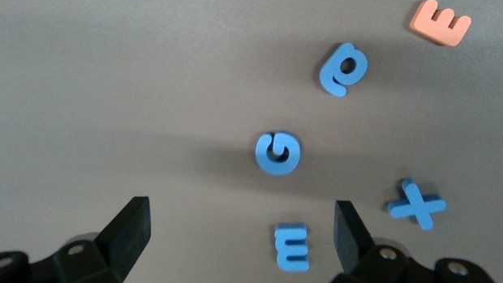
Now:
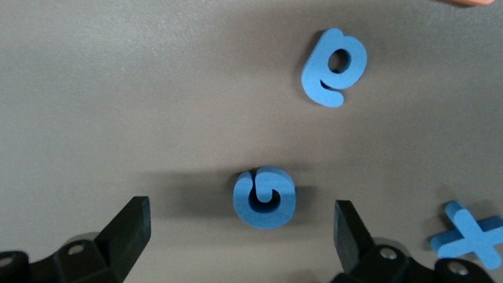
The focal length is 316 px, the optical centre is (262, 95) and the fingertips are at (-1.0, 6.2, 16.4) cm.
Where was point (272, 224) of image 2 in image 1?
[279, 171]
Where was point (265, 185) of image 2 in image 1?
[280, 142]
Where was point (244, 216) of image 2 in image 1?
[261, 162]
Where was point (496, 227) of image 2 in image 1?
[434, 200]
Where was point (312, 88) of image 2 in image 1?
[326, 81]
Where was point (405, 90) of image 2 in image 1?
[389, 94]
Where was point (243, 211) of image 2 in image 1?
[261, 158]
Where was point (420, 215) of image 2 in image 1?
[384, 184]
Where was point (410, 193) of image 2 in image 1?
[379, 167]
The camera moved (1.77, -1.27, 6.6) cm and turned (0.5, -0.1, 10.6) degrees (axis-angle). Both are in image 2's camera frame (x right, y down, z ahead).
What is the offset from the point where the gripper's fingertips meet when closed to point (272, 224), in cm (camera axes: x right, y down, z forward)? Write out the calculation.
In image 1: (279, 171)
Lens distortion: small
Without the rotation = (279, 171) rotated by (-0.5, 0.1, -10.6) degrees = (294, 169)
Shift in y = 169 − 224 = -55 px
Pixels from centre = 169 − 95 = 74 px
Depth = (focal length × move down − pixels from centre × move ahead) / shift = (316 × (-1.27) − 74 × 6.6) / (-55) = (-401.32 − 488.4) / (-55) = -889.72 / (-55) = 16.2 cm
Right of the camera = (x − centre x) × depth / focal length = (272 − 262) × 16.2 / 316 = 0.5 cm
Down from the camera = (y − centre y) × depth / focal length = (224 − 95) × 16.2 / 316 = 6.6 cm
From the fingertips = (right, down, depth) − fingertips = (0.5, 6.6, 16.2) − (-1.0, 6.2, 16.4) = (1.5, 0.4, -0.2) cm
Between the fingers? yes
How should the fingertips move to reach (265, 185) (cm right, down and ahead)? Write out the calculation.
In image 1: (280, 142)
Lens distortion: small
Without the rotation = (280, 142) rotated by (-0.5, 0.1, -10.6) degrees = (289, 141)
Shift in y = 141 − 185 = -44 px
Pixels from centre = 141 − 95 = 46 px
Depth = (focal length × move down − pixels from centre × move ahead) / shift = (316 × (-1.27) − 46 × 6.6) / (-44) = (-401.32 − 303.6) / (-44) = -704.92 / (-44) = 16.0 cm
Right of the camera = (x − centre x) × depth / focal length = (265 − 262) × 16.0 / 316 = 0.2 cm
Down from the camera = (y − centre y) × depth / focal length = (185 − 95) × 16.0 / 316 = 4.6 cm
From the fingertips = (right, down, depth) − fingertips = (0.2, 4.6, 16.0) − (-1.0, 6.2, 16.4) = (1.2, -1.6, -0.4) cm
Between the fingers? maybe
